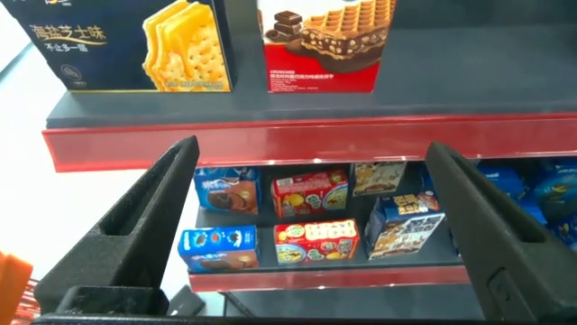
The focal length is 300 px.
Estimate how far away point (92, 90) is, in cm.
27.5
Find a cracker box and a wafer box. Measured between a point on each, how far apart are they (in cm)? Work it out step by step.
Cracker box: at (135, 45), depth: about 23.7 cm
Wafer box: at (325, 45), depth: about 23.0 cm
Difference across the image: about 15.2 cm
Depth difference = 23.7 - 23.0 = 0.7 cm
Distance = sqrt(difference across the image^2 + depth difference^2) = sqrt(15.2^2 + 0.7^2) = 15.2 cm
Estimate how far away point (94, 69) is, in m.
0.256
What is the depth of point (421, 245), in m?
0.552
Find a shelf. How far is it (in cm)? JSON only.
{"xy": [469, 68], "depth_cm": 29.2}
